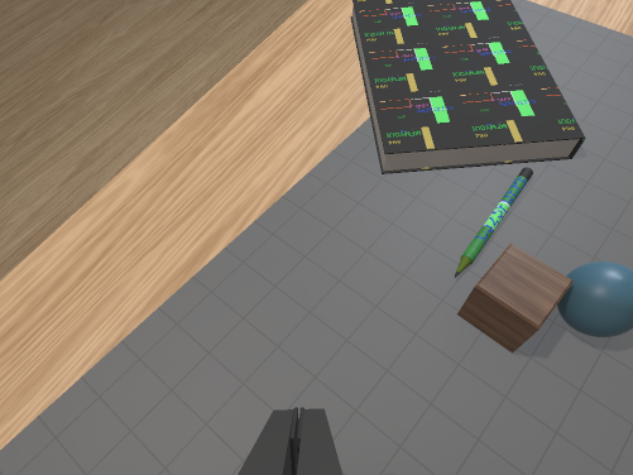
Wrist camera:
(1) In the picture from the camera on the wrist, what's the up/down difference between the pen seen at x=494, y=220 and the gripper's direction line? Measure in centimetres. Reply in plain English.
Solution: In the tool frame, the up-or-down offset from the tool line to the pen seen at x=494, y=220 is 6.4 cm up.
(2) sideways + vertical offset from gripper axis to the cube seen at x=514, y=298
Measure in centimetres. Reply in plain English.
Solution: For a straight-on approach to the cube seen at x=514, y=298, shift the end effector 10.1 cm right and 2.7 cm up.
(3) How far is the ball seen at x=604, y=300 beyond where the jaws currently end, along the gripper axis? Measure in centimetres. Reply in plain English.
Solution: Along the tool axis, the ball seen at x=604, y=300 sits beyond the tool tip by 7.9 cm.
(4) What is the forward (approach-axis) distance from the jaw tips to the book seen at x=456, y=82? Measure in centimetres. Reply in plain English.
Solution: Along the gripper's pointing direction, the book seen at x=456, y=82 lies ahead of the fingertips by 21.0 cm.
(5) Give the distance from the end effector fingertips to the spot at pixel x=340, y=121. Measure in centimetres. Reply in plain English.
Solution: From the end effector fingertips to the spot at pixel x=340, y=121 it is 25.7 cm.
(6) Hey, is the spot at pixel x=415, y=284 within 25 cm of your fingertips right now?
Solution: Yes.
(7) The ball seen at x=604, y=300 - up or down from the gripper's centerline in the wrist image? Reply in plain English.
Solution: To be aimed dead at the ball seen at x=604, y=300, I should move in my camera view up.
